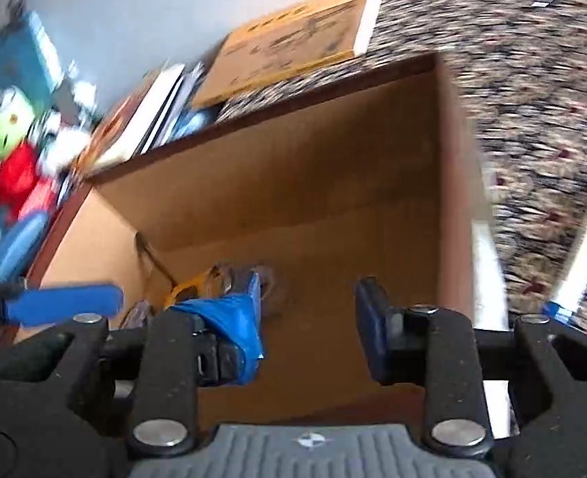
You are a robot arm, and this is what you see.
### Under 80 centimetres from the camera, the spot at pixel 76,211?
yes

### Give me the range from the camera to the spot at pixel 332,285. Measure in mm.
about 368 millimetres

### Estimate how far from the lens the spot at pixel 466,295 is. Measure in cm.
about 18.1 centimetres

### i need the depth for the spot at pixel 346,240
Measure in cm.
about 38.5 centimetres

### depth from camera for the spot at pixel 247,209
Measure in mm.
about 424 millimetres

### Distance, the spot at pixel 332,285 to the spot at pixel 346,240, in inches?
about 1.5 inches

